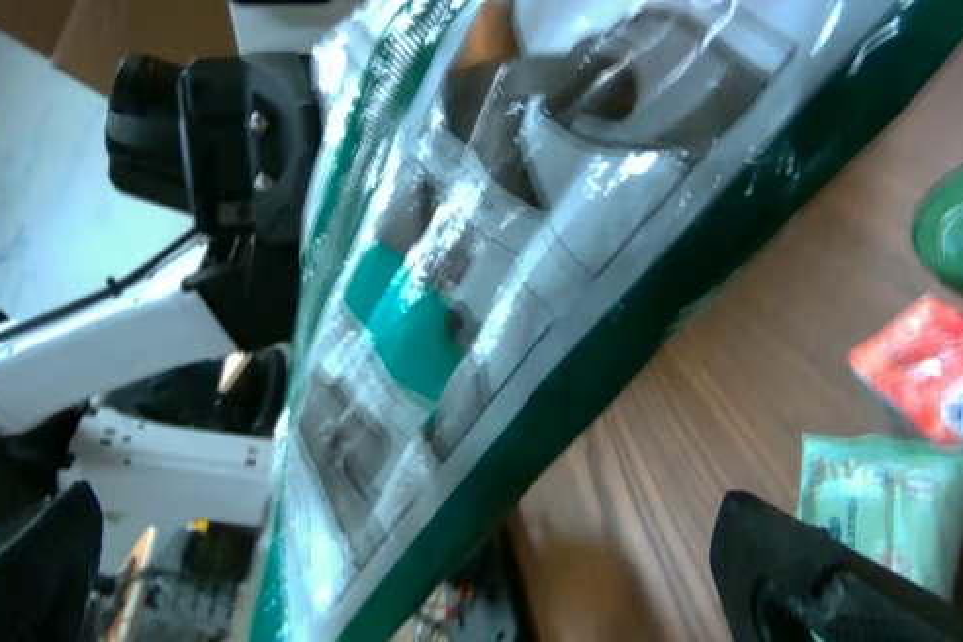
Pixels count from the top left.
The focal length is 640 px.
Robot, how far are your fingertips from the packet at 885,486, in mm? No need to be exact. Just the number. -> 315
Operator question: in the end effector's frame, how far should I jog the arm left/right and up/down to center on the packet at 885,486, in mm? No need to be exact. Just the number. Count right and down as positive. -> [228, 141]
